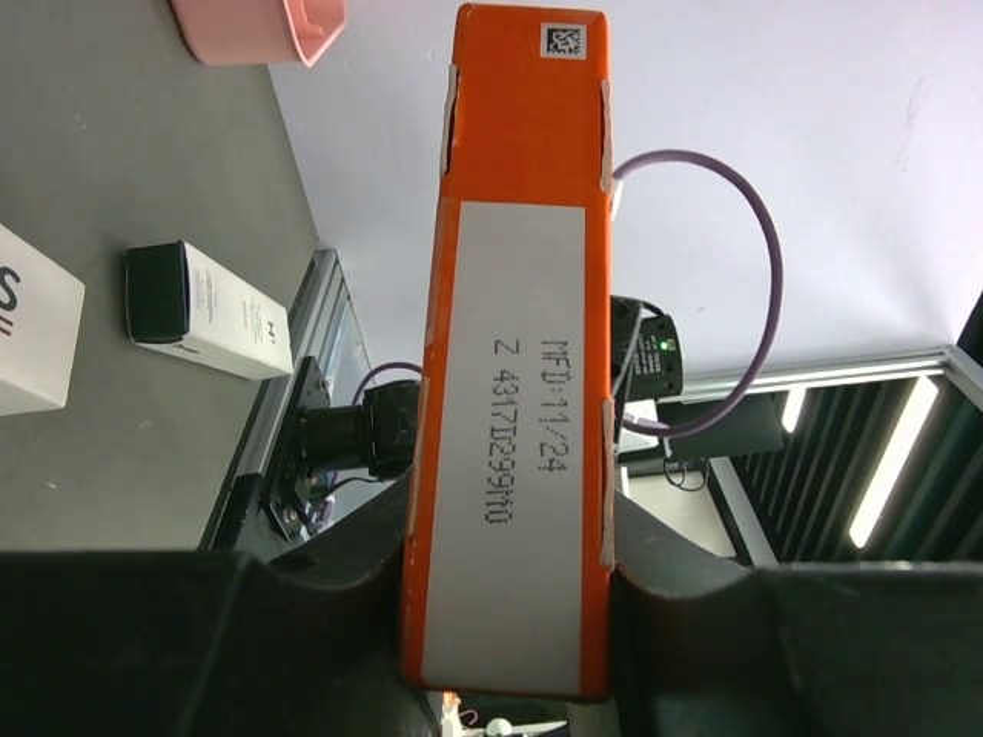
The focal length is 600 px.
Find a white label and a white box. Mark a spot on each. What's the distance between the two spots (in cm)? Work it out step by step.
White label: pixel (503, 591), depth ≈ 6.8 cm
White box: pixel (42, 295), depth ≈ 23.0 cm
Gap in the image plane ≈ 18.6 cm
Depth gap = 23.0 − 6.8 = 16.2 cm
Straight-line distance = √(gap in the image plane² + depth gap²) = √(18.6² + 16.2²) = 24.7 cm
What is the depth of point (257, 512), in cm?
47.1
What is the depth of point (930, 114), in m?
0.72
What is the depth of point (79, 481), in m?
0.29
